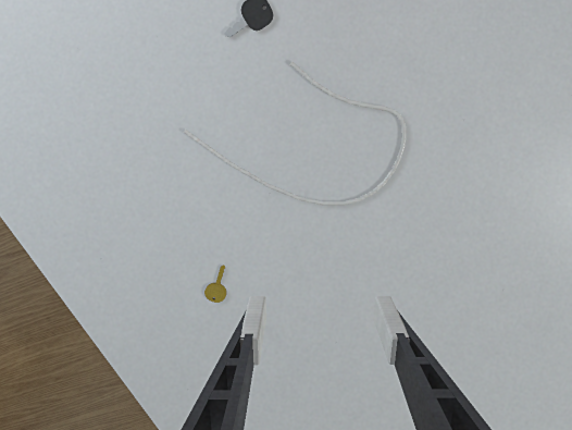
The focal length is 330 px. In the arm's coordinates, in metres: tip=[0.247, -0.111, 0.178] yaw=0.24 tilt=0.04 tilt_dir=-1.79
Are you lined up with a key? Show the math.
Key: at (252, 15)
Going straight down, the gripper lands at: (311, 182)
Gap right in the image ≈ -0.058 m
Gap up in the image ≈ 0.160 m
Image right, in the arm's axes = (cos(yaw), sin(yaw)) = (cos(0.24), sin(0.24)) = (0.971, 0.238)
Image up, in the arm's axes = (-sin(yaw), cos(yaw)) = (-0.238, 0.971)
Move = gap right * image right + gap up * image up = -0.058 * (0.971, 0.238) + 0.160 * (-0.238, 0.971) = (-0.094, 0.142) m
Target = tip + move = (0.247, -0.111) + (-0.094, 0.142) = (0.153, 0.031) m
Distance to move = sqrt((-0.094)^2 + 0.142^2) = 0.170 m
Lined up (within 0.02 m)? 0.170 >= 0.02, so no
